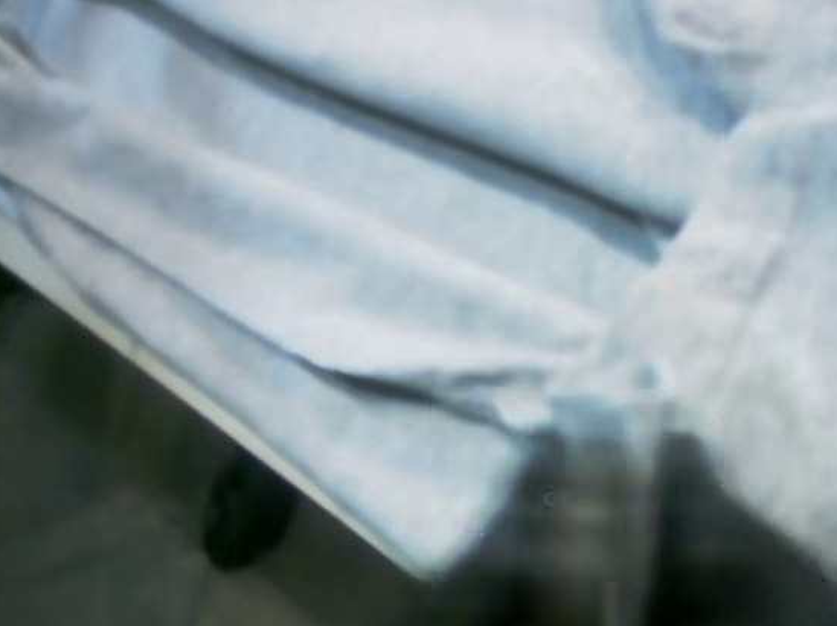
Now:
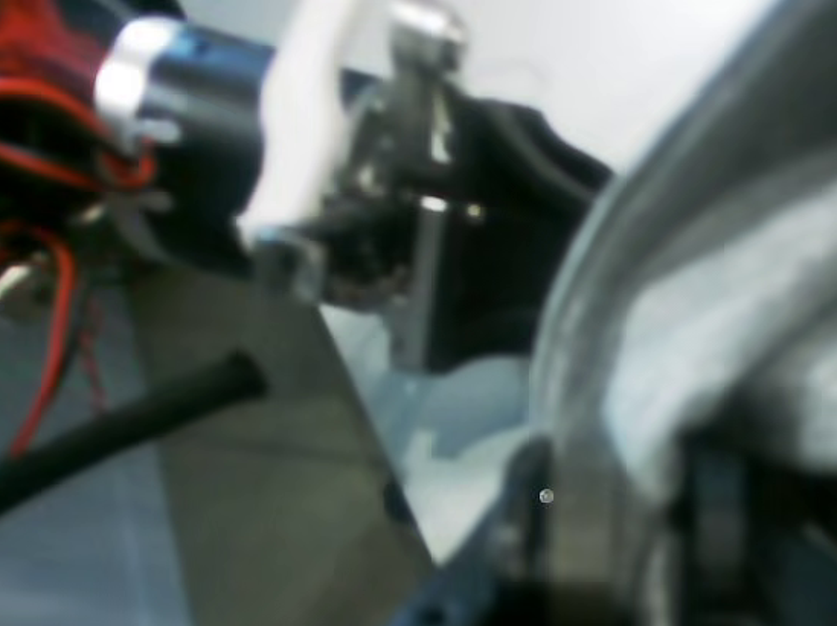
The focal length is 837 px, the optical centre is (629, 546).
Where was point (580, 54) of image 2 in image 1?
out of view
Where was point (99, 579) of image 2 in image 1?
out of view
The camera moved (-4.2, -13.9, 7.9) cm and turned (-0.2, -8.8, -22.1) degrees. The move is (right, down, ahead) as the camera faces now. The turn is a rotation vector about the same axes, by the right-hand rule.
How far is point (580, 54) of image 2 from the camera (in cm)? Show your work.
Same point in image 1: out of view, so can't triangulate
Depth by eye ≈ 29.1 cm
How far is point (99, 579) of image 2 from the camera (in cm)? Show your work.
Same point in image 1: out of view, so can't triangulate
Depth by eye ≈ 156.8 cm
